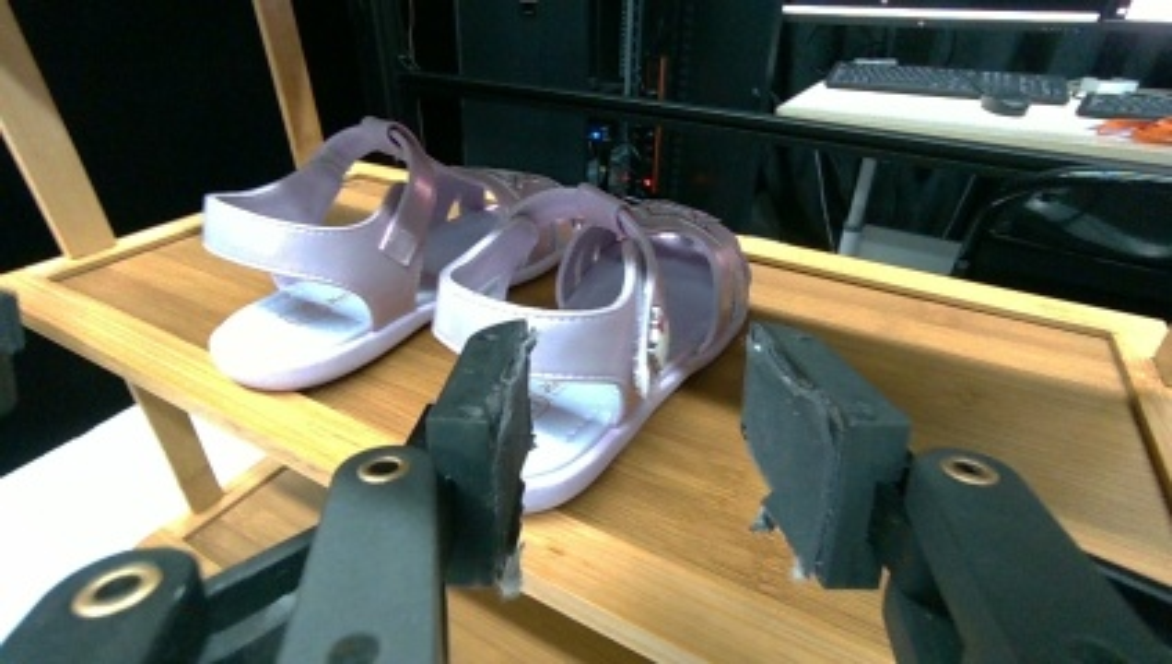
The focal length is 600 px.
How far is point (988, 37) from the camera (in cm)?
143.5
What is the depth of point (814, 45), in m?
1.600
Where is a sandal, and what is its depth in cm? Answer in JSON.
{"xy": [355, 269], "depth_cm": 19.5}
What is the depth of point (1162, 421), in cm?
19.4
